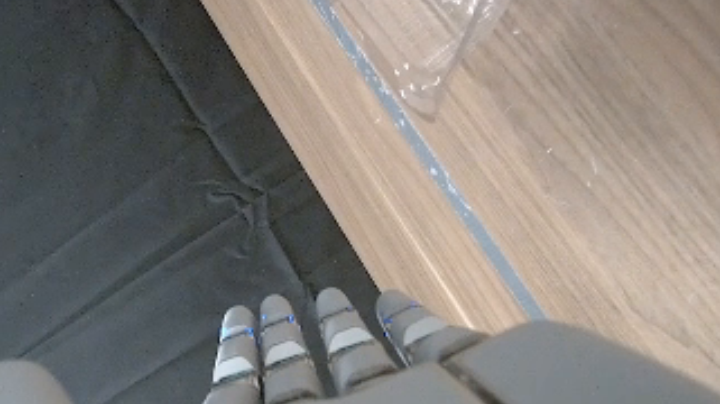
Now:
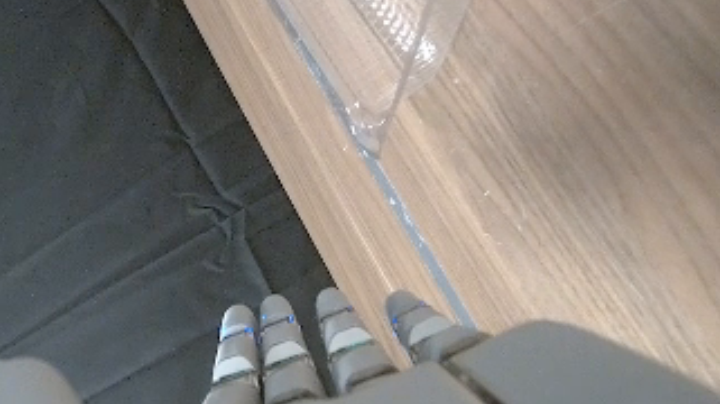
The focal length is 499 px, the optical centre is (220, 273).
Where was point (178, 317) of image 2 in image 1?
[204, 308]
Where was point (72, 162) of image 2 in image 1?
[88, 157]
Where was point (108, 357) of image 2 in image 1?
[136, 352]
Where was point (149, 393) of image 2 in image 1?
[179, 386]
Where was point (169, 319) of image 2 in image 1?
[195, 310]
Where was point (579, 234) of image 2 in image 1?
[664, 183]
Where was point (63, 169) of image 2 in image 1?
[79, 164]
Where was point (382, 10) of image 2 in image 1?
out of view
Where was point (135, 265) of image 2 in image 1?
[158, 257]
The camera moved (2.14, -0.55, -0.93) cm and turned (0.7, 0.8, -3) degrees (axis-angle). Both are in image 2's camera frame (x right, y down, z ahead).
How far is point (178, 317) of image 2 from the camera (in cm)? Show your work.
Match in image 1: (204, 308)
Lens distortion: small
Corrected for the turn = (204, 308) rotated by (-0.7, -0.8, 3) degrees = (195, 313)
Shift in x = 195 - 178 = 17 px
Pixels from centre = 195 - 220 = -25 px
Depth = (focal length · move right - pixels from centre · move ahead) / shift = (499 · 2.14 - (-25) · (-0.93)) / 17 = (1067.86 - 23.25) / 17 = 1044.61 / 17 = 61.4 cm
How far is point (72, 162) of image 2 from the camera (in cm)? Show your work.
Match in image 1: (88, 157)
Lens distortion: small, but non-square pixels can throw off triangulation
Estimated depth ≈ 67.4 cm
